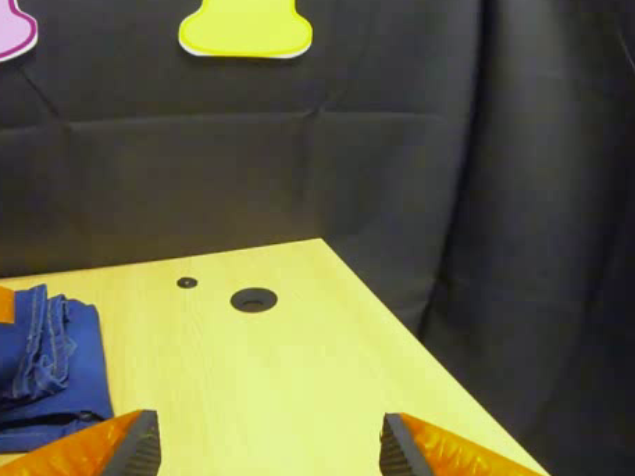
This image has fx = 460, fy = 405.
The surface at 321,289 has a depth from the camera of 52.4 centimeters.
The surface at 223,473 has a depth from the camera of 26.8 centimeters.
The surface at 580,58 has a depth from the camera of 47.3 centimeters.
The surface at 46,133 has a depth from the camera of 41.8 centimeters.
The surface at 66,190 has a depth from the camera of 47.2 centimeters.
The surface at 22,196 has a depth from the camera of 45.2 centimeters.
The camera's distance to the surface at 139,281 comes out to 54.1 centimeters.
